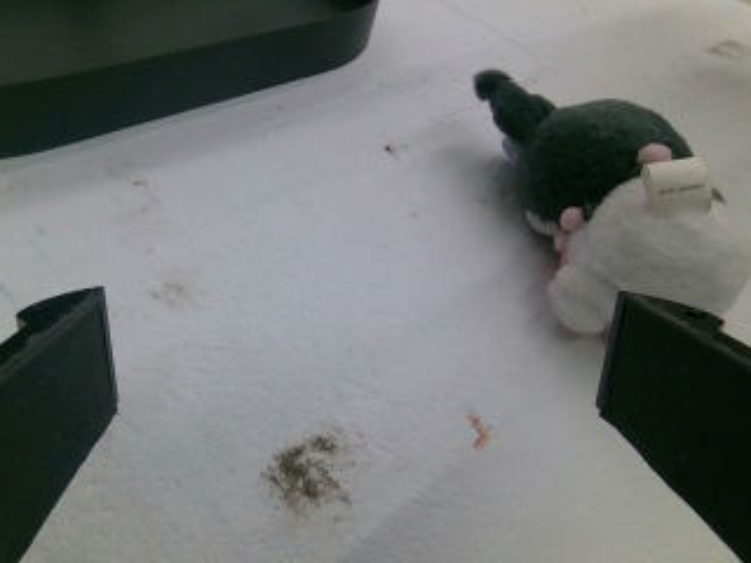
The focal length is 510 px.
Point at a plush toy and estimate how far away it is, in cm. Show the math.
Position in the image: (618, 193)
Opposite edges: (529, 219), (695, 160)
Size in pixels = √((695 - 529)² + (219 - 160)²) = 176 px
Physical size ≈ 6.2 cm
Depth = focal length × physical size / size in pixels = 510 × 6.2 / 176 = 18.0 cm
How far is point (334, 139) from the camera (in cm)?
24.2
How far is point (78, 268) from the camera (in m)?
0.172
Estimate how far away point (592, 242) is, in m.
0.168
